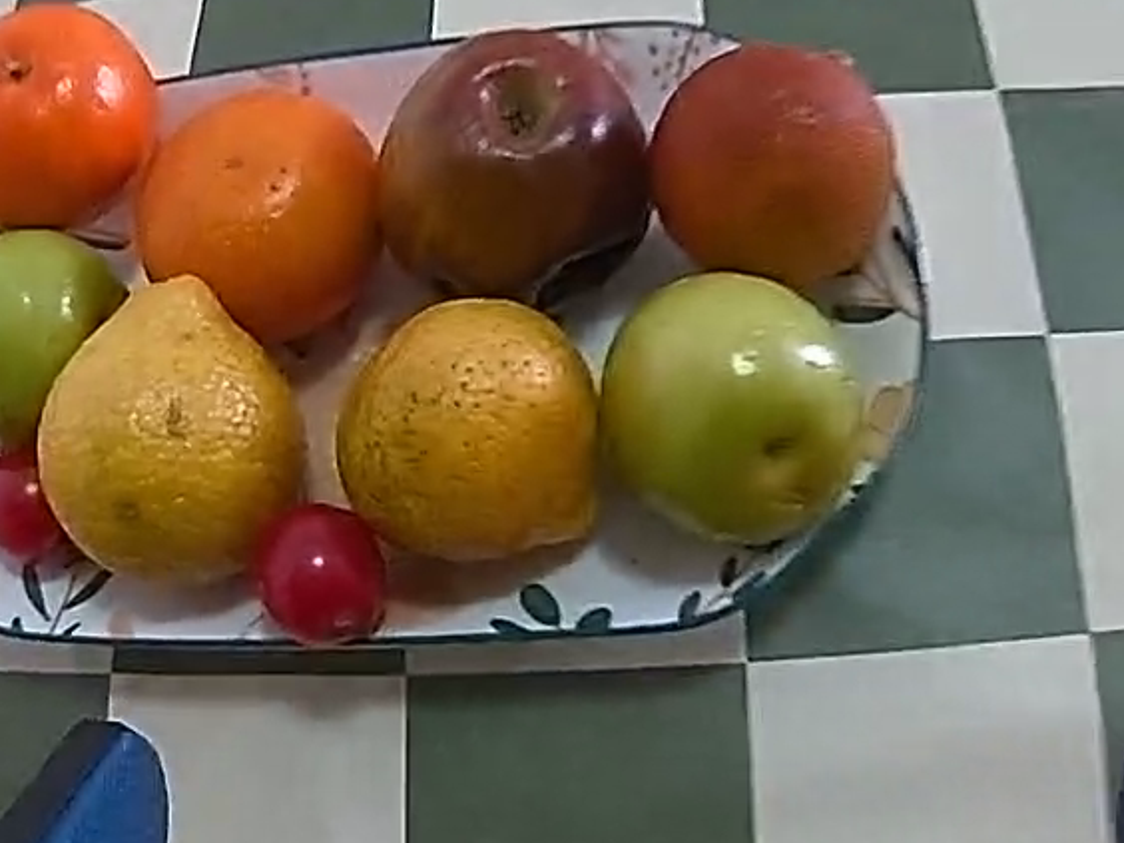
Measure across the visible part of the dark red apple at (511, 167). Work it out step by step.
Physical size: about 6.1 cm
Opposite edges: (379, 167), (648, 167)
Apparent size = 648 - 379 = 269 px
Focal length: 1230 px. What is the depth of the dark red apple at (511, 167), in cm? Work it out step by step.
Depth = focal length * physical size / apparent size = 1230 * 6.1 / 269 = 27.9 cm
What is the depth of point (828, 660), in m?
0.275
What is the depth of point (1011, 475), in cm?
28.6
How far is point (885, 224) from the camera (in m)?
0.283
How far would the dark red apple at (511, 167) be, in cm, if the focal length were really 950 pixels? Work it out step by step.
Depth = focal length * physical size / apparent size = 950 * 6.1 / 269 = 21.5 cm
